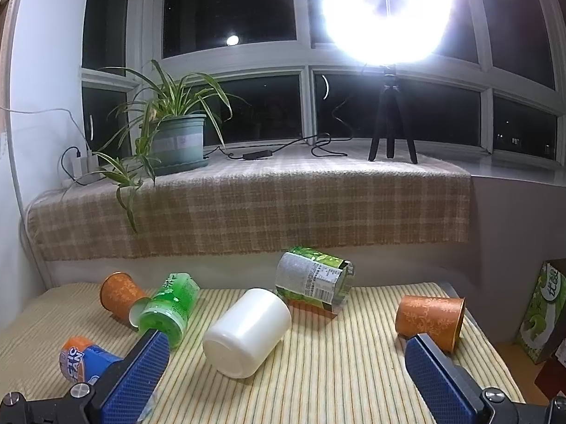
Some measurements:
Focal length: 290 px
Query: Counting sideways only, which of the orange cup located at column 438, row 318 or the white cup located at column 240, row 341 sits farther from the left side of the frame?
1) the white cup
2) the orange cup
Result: 2)
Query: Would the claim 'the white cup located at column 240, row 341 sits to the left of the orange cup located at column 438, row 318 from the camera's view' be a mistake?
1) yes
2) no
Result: 2)
